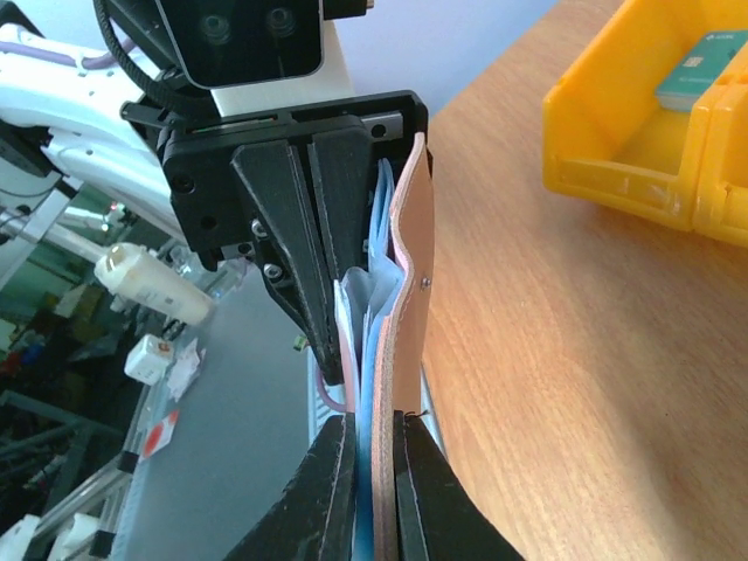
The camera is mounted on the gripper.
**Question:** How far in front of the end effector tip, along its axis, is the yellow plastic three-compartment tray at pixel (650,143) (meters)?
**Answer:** 0.275 metres.

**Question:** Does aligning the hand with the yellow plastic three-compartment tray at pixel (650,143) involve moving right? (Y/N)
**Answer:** Y.

